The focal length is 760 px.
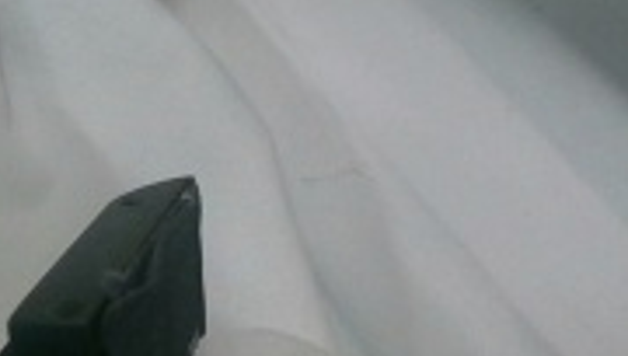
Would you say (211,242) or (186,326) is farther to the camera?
(211,242)

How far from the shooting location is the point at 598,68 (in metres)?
0.197

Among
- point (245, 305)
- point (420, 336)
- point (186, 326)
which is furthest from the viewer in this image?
point (420, 336)

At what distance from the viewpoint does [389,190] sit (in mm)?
193

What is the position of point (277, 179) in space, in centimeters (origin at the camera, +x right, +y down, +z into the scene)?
(-0.8, 0.0, 17.0)

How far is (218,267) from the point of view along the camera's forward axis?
15.9 cm

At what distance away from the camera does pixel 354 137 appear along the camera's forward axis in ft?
0.662

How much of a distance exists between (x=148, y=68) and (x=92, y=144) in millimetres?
22

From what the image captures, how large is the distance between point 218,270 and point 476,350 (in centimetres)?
6.1

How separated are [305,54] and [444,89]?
0.136ft

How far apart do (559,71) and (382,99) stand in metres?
0.048

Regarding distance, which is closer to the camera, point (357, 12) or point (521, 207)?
point (521, 207)

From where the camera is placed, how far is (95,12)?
0.591 feet

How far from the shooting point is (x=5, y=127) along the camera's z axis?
6.85 inches

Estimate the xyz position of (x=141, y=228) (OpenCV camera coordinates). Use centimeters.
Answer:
(-1.9, 0.6, 8.7)

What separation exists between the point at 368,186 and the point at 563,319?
58 millimetres

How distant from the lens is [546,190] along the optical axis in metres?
0.185

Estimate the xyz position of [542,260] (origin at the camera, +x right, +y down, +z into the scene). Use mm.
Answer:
(55, 20, 177)

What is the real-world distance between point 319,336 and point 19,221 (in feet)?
0.232

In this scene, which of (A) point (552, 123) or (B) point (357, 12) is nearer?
(A) point (552, 123)

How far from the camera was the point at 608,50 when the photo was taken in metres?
0.199

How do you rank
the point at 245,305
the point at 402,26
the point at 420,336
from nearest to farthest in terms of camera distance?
the point at 245,305
the point at 420,336
the point at 402,26

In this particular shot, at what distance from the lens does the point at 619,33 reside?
20.0cm
